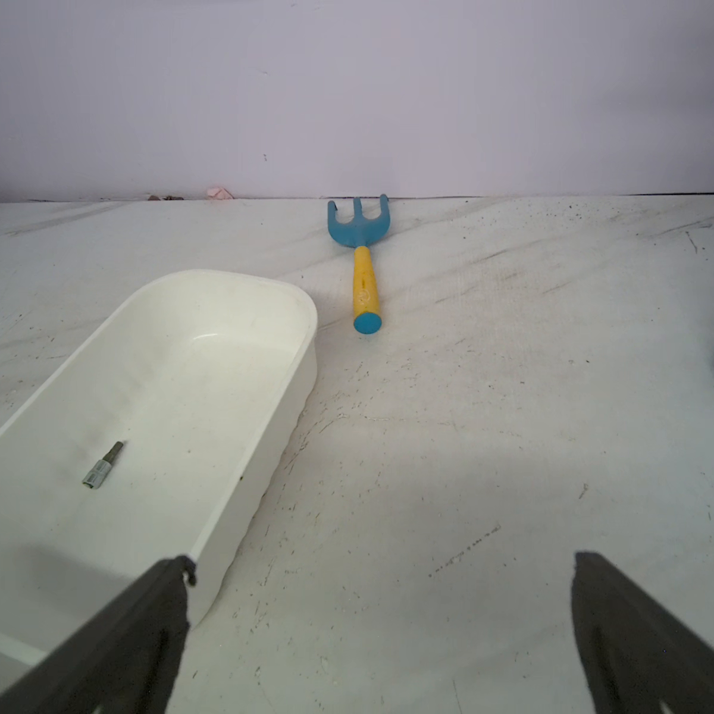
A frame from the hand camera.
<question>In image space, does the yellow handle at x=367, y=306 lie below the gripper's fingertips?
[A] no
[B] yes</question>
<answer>A</answer>
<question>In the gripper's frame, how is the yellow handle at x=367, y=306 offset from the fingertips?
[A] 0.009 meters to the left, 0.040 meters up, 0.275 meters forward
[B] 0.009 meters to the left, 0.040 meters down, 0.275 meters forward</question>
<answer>B</answer>
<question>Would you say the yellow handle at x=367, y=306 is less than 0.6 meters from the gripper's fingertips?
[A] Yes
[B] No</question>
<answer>A</answer>
